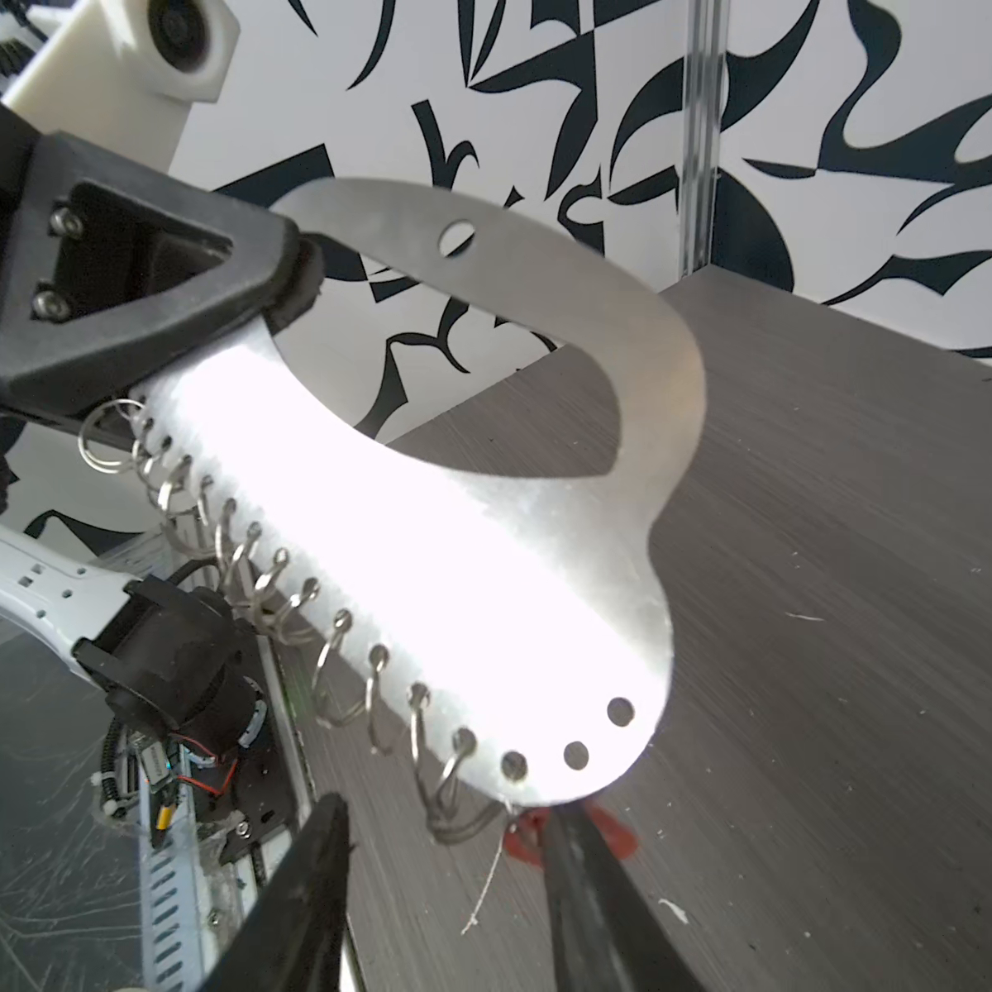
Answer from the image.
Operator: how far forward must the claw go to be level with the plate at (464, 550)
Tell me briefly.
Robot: 22 millimeters more.
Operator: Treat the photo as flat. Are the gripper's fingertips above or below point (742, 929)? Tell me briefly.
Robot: In the photo, the gripper's fingertips are above point (742, 929).
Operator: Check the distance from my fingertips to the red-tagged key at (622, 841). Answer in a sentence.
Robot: The fingertips are 32 millimeters from the red-tagged key at (622, 841).
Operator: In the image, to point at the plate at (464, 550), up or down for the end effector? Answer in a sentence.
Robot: Camera frame says up.
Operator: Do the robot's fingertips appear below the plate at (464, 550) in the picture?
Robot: Yes.
